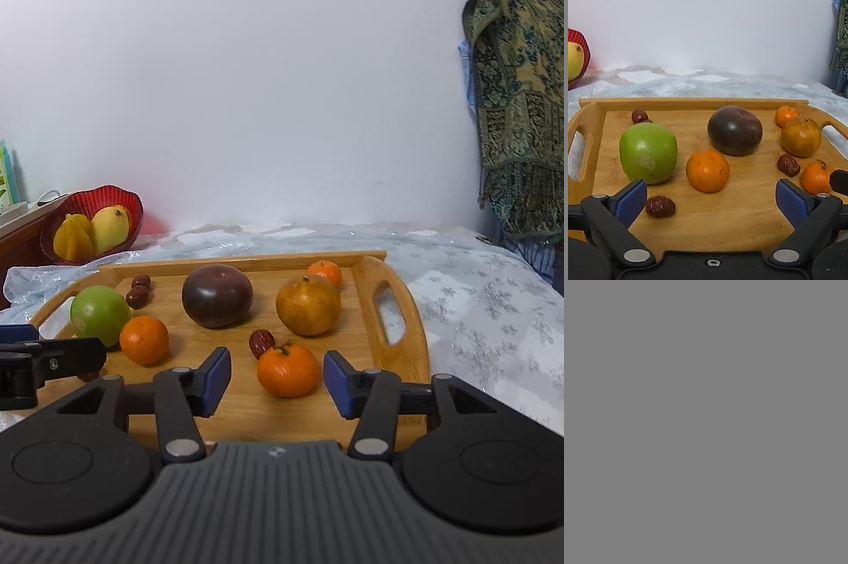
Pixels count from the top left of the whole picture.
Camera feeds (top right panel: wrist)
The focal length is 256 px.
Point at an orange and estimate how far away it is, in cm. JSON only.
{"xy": [707, 170], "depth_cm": 23.2}
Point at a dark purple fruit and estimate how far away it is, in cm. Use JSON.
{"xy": [734, 130], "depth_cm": 28.7}
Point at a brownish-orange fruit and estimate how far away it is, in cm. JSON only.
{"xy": [801, 137], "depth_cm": 29.6}
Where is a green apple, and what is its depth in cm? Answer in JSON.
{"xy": [647, 152], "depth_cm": 21.7}
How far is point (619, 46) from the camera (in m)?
0.60
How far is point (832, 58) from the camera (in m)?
0.72
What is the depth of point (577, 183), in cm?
21.1
